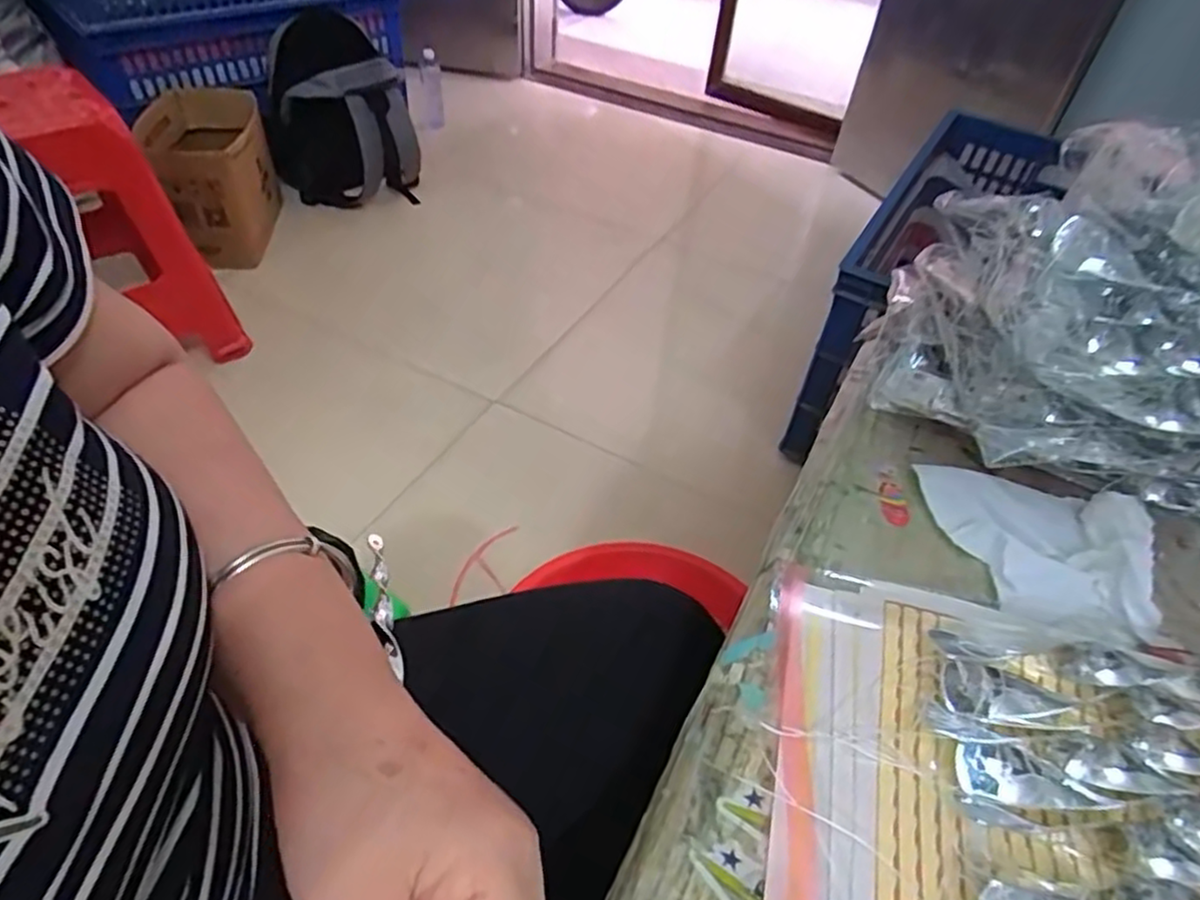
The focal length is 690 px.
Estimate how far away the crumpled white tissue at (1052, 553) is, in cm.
39.7
